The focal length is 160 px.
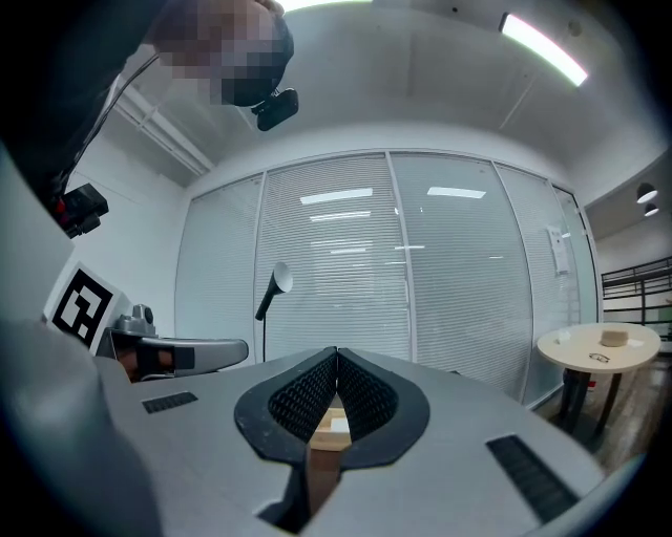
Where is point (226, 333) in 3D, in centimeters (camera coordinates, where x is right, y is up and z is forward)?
(-84.7, -47.7, 101.6)

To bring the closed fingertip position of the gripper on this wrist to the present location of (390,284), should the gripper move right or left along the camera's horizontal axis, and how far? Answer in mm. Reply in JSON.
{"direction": "right", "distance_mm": 323}

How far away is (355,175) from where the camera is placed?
1.111 metres

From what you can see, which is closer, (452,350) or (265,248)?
(452,350)

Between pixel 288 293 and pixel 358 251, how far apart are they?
532 millimetres

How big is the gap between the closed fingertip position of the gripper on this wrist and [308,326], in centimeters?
91.9

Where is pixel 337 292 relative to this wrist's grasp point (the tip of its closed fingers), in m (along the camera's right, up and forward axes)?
(0.005, -0.082, 0.865)

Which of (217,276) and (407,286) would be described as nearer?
(407,286)

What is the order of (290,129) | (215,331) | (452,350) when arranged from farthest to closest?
(290,129) > (215,331) > (452,350)

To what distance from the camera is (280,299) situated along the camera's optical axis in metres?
1.010

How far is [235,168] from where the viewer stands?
4.329ft

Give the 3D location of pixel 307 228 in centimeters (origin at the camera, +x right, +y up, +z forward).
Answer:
(-21.5, 29.5, 107.8)

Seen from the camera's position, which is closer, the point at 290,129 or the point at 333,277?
the point at 333,277

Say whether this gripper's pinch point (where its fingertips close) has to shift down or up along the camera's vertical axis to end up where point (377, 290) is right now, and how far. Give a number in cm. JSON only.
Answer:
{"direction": "down", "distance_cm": 6.7}

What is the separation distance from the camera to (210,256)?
45.70 inches

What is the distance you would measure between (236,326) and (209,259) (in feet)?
2.113

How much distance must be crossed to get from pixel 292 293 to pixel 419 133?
1773mm

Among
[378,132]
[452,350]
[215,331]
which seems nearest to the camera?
[452,350]

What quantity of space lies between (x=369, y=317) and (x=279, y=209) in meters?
1.010

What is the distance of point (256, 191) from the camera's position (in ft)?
3.980

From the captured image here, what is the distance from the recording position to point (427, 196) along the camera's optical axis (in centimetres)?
99.8

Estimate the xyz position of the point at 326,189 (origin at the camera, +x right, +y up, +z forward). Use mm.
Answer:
(-90, 611, 1119)

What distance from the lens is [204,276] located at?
44.70 inches

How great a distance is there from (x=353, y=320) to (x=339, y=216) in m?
0.690

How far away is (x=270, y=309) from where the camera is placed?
100.7cm

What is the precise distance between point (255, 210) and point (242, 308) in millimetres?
785

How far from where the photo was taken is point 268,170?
122.3 cm
